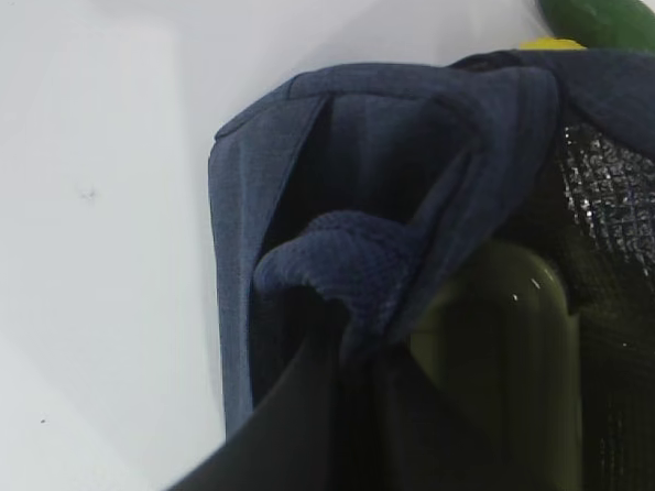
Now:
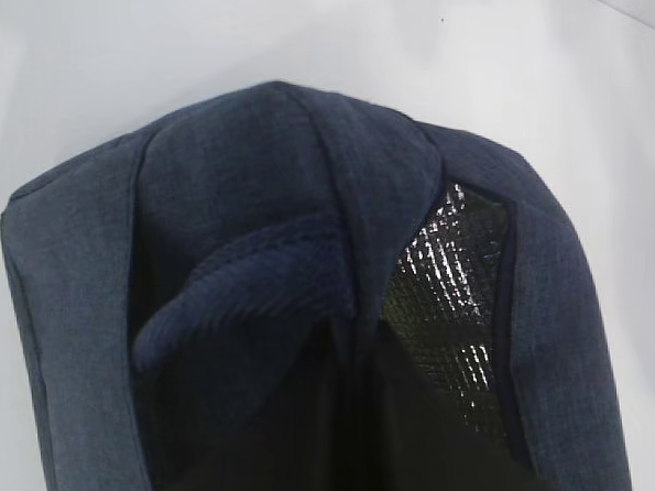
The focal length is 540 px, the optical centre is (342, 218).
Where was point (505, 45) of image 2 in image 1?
out of view
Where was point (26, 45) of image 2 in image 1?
out of view
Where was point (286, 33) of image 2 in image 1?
out of view
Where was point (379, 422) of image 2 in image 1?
on the gripper
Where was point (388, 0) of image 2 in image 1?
out of view
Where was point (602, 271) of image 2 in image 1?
out of view
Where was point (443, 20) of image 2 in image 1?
out of view
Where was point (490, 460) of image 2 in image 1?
on the gripper
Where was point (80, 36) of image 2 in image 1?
out of view
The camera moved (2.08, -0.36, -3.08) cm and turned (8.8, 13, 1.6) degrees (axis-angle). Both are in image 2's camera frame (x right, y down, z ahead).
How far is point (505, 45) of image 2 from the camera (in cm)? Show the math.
Match in image 1: out of view, so can't triangulate
Estimated depth ~ 44.1 cm
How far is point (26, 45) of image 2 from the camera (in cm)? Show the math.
Match in image 1: out of view, so can't triangulate
Estimated depth ~ 26.4 cm
